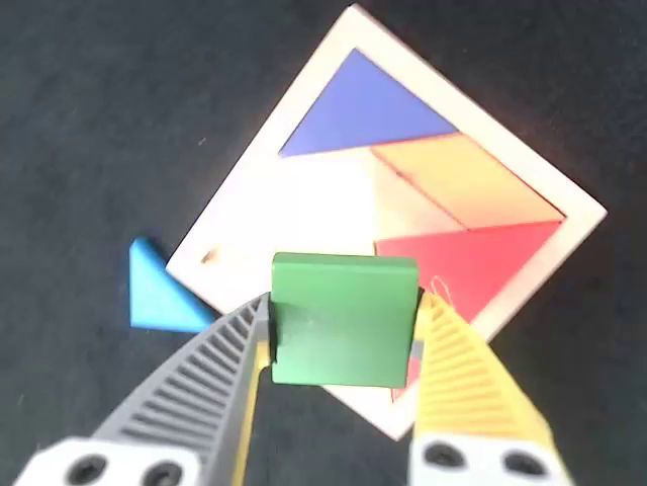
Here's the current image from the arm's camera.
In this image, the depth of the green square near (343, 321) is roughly 12 cm.
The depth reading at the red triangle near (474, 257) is 18 cm.
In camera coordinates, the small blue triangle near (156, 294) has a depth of 19 cm.
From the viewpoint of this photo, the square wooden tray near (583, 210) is 17 cm away.
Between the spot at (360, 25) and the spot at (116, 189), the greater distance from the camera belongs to the spot at (116, 189).
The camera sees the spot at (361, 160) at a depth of 17 cm.
